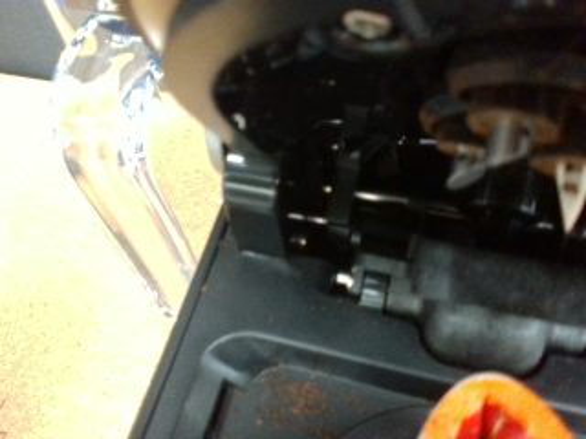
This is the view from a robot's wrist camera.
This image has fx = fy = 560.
Input: Is it the case that point column 297, row 253 lies farther from the camera than point column 24, row 256?
Output: no
Input: How far into the scene is point column 185, row 15, counting from the camera (cm)?
Output: 4.6 cm
Input: What is the Euclidean distance between point column 411, row 258 and point column 185, row 15 (cm)?
Output: 7.1 cm
Input: What is the depth value of point column 321, row 200 (cm)?
Output: 12.7 cm
